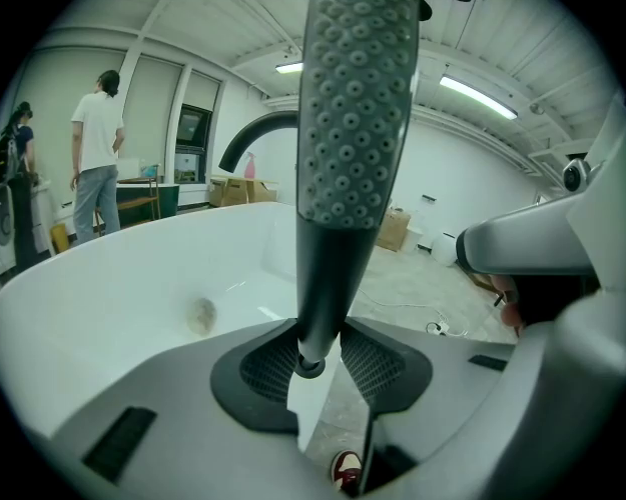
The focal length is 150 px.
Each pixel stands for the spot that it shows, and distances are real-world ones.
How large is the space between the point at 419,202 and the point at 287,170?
9.472 ft

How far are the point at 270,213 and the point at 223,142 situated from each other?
2561 millimetres

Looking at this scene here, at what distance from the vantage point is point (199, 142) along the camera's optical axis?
203.4 centimetres

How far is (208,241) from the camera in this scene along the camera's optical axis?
25.60 inches

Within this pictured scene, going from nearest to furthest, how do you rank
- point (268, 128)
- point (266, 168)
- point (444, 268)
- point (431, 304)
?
1. point (268, 128)
2. point (431, 304)
3. point (444, 268)
4. point (266, 168)

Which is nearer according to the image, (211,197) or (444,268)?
(444,268)

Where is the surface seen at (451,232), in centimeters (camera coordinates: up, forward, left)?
(35.0, 239.6, -276.5)

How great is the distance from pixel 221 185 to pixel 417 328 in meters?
3.137

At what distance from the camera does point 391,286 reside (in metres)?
1.357

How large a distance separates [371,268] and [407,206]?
73.60 inches

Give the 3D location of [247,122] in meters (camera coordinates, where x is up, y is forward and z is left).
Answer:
(2.682, 2.492, 1.380)

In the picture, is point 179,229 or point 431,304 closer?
point 179,229

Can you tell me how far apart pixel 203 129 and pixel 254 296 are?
3164mm

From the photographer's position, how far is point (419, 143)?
6.918 ft

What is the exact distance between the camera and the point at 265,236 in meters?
1.040

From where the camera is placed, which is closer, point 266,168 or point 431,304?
point 431,304

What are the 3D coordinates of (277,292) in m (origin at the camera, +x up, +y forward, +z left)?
(-0.256, 0.884, 0.211)

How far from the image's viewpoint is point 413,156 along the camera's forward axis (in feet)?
7.361

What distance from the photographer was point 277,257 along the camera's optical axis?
1.058 m

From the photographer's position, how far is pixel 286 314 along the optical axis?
2.444ft

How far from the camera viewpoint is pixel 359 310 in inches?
40.08

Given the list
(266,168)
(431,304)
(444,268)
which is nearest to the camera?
(431,304)

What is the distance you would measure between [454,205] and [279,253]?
3.292m
